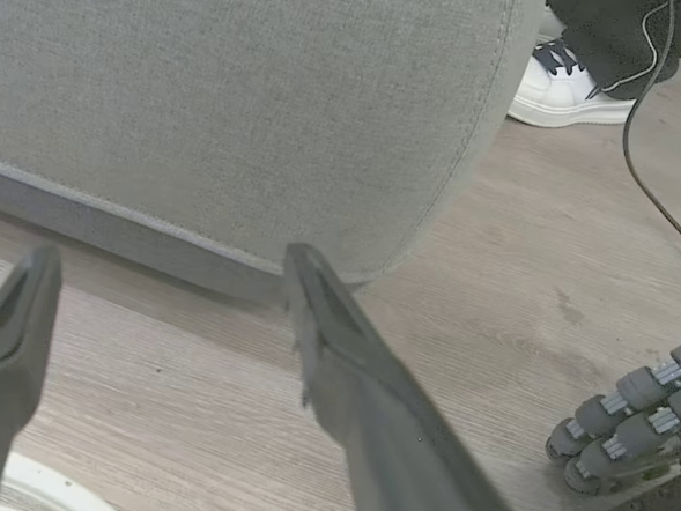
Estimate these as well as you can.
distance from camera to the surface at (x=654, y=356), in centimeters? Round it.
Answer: Approximately 64 centimeters
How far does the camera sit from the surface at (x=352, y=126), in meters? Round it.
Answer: Approximately 0.29 meters
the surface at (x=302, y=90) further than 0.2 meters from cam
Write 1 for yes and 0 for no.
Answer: 1
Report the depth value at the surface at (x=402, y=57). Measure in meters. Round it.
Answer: Approximately 0.27 meters
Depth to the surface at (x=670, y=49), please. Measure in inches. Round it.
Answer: Approximately 33 inches
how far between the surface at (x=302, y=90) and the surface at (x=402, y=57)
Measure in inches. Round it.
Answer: Approximately 2 inches
